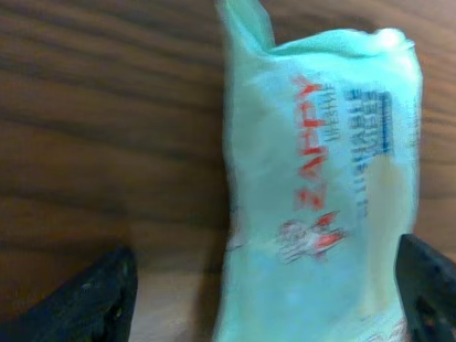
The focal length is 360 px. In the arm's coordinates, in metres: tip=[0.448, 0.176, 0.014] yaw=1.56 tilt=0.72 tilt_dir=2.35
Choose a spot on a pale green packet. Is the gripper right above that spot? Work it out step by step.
Pale green packet: pixel (325, 89)
Spot straight below the gripper: (253, 273)
Gap right in the picture ≈ 0.015 m
Gap up in the picture ≈ 0.049 m
Picture right, in the arm's axes = (cos(yaw), sin(yaw)) = (cos(1.56), sin(1.56)) = (0.011, 1.000)
Picture up, in the arm's axes = (-sin(yaw), cos(yaw)) = (-1.000, 0.011)
Move = gap right × picture right + gap up × picture up = 0.015 × (0.011, 1.000) + 0.049 × (-1.000, 0.011) = (-0.049, 0.016) m
New position = tip + move = (0.448, 0.176) + (-0.049, 0.016) = (0.399, 0.192) m
Length of the move = √((-0.049)² + 0.016²) = 0.052 m
Lined up (within 0.02 m)? 0.052 ≥ 0.02, so no
